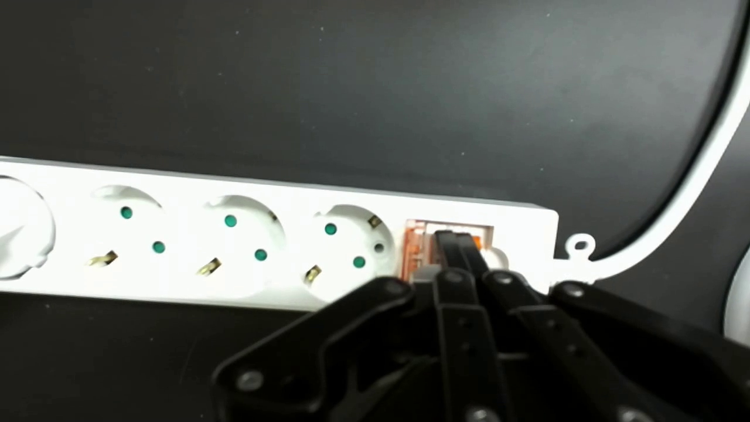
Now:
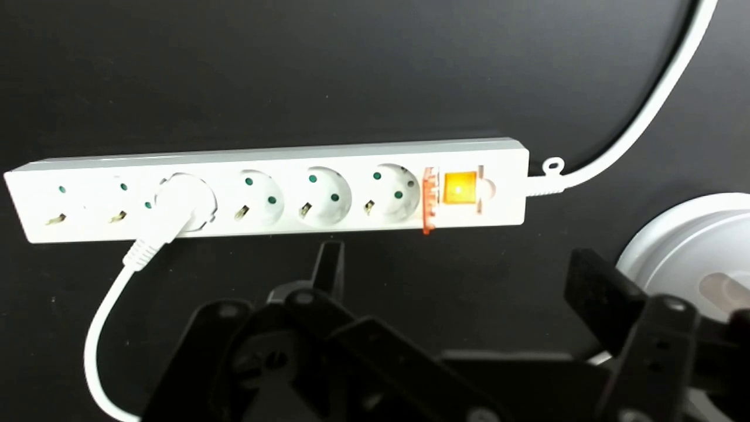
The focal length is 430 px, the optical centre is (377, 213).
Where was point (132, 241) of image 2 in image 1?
out of view
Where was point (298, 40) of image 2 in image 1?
out of view
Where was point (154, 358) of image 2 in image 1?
out of view
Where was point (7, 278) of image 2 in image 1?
out of view
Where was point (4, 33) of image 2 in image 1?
out of view
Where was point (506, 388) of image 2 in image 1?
on the gripper
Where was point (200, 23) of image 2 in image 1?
out of view
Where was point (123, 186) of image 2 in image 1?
out of view
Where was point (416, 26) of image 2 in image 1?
out of view
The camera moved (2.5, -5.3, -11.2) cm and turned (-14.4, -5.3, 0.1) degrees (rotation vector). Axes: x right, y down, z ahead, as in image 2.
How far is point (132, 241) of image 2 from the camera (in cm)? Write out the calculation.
Same point in image 1: out of view, so can't triangulate
Depth by eye ≈ 32.1 cm
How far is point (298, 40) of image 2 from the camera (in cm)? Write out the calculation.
Same point in image 1: out of view, so can't triangulate
Depth by eye ≈ 27.1 cm
